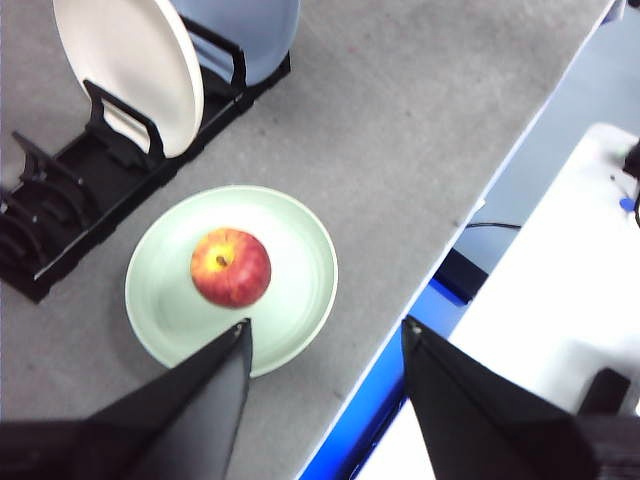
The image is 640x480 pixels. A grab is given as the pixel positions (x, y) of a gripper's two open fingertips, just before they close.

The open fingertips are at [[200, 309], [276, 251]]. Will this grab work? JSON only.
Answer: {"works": true}

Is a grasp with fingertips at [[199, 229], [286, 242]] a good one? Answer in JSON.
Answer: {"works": false, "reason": "slips"}

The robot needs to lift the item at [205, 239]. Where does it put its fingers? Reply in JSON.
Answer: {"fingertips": [[186, 294], [278, 252]]}

